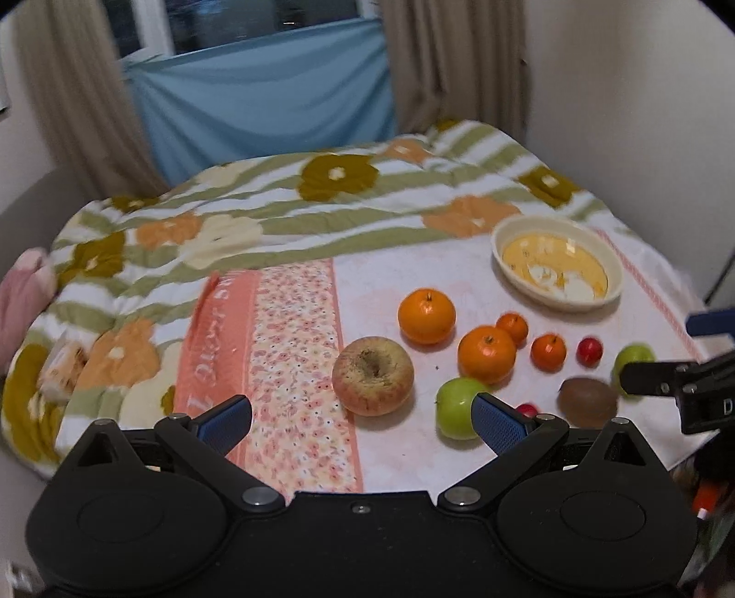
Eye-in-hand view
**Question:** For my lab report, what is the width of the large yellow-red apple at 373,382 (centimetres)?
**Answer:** Approximately 7.0 cm

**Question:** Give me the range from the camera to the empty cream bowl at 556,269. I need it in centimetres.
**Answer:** Approximately 41.7 cm

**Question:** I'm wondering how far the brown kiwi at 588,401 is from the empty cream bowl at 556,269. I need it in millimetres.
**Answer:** Approximately 223 mm

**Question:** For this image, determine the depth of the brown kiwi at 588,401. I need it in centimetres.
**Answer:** Approximately 25.9 cm

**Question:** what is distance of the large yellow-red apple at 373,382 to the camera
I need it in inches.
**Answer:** Approximately 10.9 in

